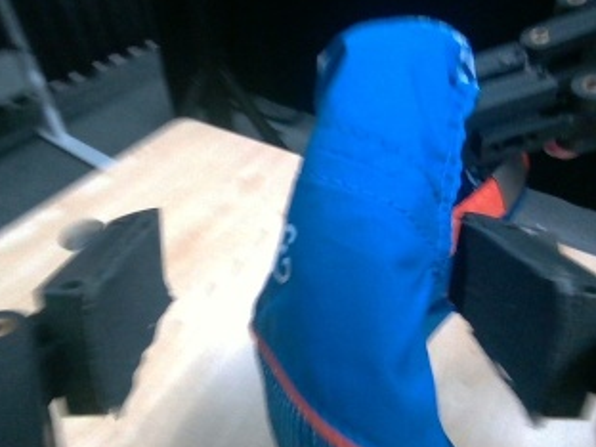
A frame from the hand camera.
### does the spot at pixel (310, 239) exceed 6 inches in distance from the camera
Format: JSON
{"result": false}

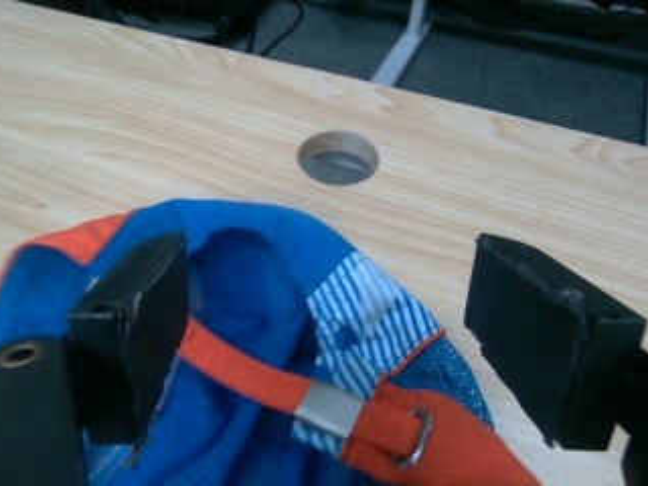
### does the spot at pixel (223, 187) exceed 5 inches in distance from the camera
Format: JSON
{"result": true}

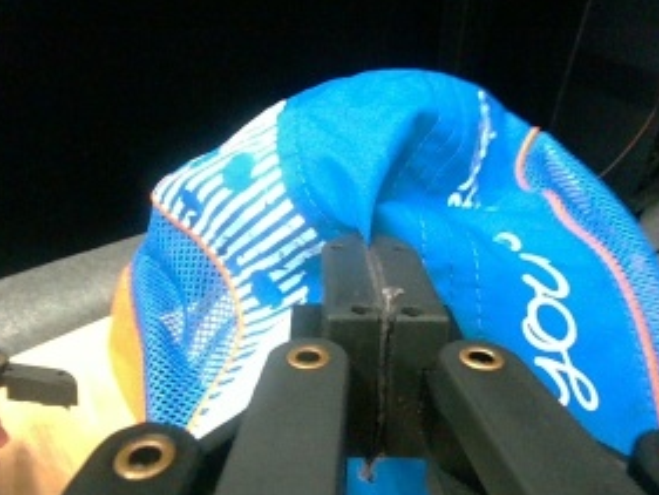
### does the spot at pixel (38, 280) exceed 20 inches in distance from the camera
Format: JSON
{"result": true}

